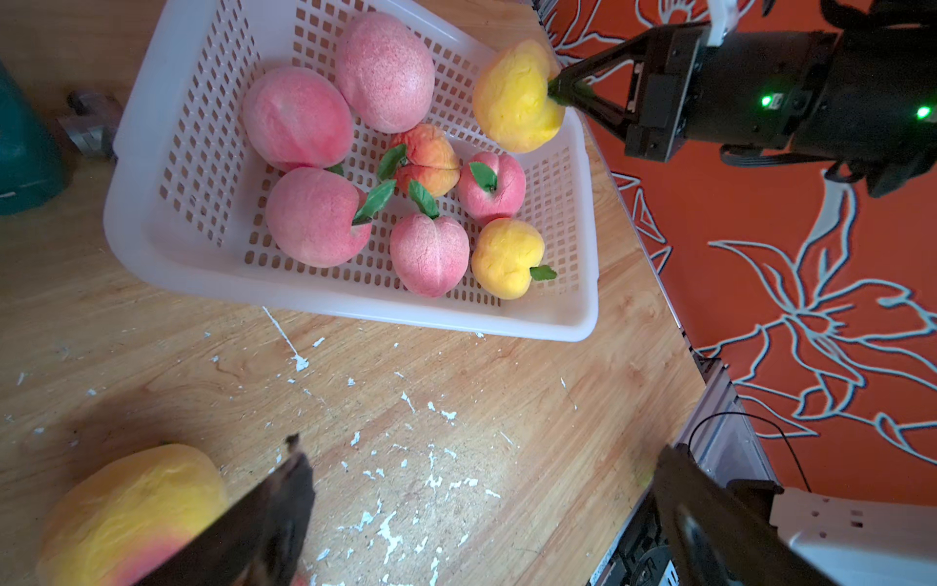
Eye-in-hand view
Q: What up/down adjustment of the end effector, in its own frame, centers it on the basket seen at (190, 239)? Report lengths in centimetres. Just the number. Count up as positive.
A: 1.7
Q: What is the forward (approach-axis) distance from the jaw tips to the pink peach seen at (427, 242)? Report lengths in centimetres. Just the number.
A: 20.0
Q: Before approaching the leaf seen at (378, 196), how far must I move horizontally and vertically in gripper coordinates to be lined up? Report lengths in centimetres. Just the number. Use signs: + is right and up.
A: (-7.7, 2.7)
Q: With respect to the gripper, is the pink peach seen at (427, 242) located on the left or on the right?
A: left
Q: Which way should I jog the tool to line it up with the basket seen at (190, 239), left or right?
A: left
